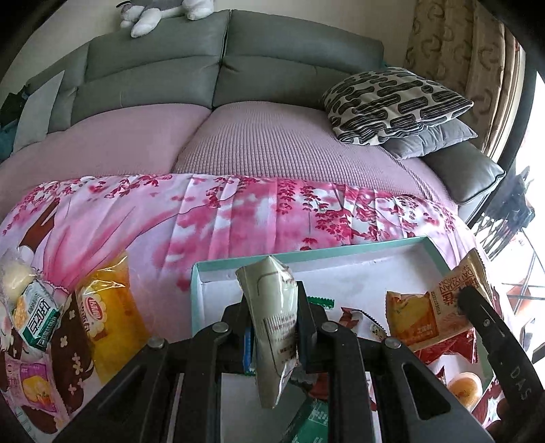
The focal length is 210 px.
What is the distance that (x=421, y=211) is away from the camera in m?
0.33

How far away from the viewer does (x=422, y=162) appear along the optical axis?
0.50m

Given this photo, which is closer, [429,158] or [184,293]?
[184,293]

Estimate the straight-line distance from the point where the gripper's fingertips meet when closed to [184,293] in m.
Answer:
0.09

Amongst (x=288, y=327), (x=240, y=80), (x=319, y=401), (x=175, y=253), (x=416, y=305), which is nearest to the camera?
(x=288, y=327)

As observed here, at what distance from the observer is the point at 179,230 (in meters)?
0.22

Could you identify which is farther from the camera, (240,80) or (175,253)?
(240,80)

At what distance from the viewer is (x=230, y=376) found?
0.13 meters

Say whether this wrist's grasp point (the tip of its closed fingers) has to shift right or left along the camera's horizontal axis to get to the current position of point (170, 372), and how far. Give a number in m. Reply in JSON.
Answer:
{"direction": "left", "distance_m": 0.038}

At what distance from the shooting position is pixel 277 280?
86 millimetres

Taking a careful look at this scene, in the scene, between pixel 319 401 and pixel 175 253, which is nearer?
pixel 319 401

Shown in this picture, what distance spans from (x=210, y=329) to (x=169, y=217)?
0.622 feet

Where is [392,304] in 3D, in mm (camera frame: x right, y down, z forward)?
(96, 55, 139)

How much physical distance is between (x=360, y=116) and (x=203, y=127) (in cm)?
40.4

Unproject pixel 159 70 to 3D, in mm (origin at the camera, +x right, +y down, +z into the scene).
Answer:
(-469, -684, 575)

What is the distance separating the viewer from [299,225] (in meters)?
0.25

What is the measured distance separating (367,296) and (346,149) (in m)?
0.35

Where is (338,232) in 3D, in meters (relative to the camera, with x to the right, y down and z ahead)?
(0.082, -0.002, 0.249)

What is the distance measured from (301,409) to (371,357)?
0.284ft

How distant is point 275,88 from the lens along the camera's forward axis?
26.70 inches

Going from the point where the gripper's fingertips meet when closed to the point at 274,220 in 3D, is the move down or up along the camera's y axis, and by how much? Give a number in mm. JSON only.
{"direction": "up", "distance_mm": 52}

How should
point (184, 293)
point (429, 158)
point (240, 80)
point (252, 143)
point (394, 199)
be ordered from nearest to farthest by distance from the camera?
point (184, 293), point (394, 199), point (252, 143), point (429, 158), point (240, 80)

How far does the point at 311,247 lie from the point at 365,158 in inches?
12.28

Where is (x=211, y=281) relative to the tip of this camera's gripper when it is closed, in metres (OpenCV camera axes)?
(-0.054, 0.007, 0.050)

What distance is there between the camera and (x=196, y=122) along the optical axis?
0.58 m

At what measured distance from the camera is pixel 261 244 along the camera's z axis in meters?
0.22

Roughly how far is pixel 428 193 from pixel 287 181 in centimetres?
40.4
